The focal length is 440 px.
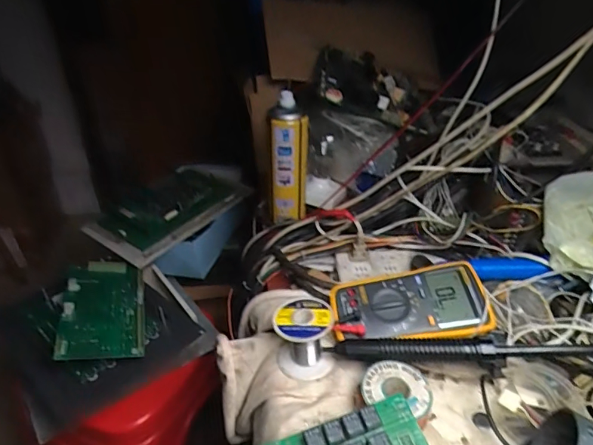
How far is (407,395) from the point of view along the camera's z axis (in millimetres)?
430

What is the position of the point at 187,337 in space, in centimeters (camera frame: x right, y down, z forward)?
(-17.8, 18.9, 71.6)

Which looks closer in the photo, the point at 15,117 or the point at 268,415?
the point at 268,415

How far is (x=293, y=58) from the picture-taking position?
968 millimetres

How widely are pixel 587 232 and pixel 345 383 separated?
14.83 inches

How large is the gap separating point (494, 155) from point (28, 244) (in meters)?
1.431

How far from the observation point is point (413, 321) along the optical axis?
497 millimetres

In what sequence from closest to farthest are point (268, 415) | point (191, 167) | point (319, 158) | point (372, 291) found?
point (268, 415) < point (372, 291) < point (319, 158) < point (191, 167)

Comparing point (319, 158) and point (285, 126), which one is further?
point (319, 158)

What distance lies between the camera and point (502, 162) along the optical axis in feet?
2.076

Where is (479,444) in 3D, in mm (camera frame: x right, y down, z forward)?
(176, 214, 421)

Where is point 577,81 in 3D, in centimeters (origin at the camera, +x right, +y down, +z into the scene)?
(45.5, -22.9, 71.0)

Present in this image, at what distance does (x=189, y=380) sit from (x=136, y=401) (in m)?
0.095

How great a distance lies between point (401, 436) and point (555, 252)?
32.6 centimetres

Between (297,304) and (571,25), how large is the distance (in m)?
0.466

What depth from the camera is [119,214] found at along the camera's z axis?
89.4 cm

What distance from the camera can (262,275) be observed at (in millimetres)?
643

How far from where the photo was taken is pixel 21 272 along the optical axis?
1.481 meters

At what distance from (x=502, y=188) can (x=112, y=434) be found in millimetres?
694

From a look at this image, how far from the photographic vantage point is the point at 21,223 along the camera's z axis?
4.583 ft

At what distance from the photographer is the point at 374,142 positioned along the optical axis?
79.3cm

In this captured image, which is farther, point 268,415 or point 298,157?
point 298,157

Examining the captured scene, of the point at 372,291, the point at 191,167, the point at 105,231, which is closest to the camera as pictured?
the point at 372,291
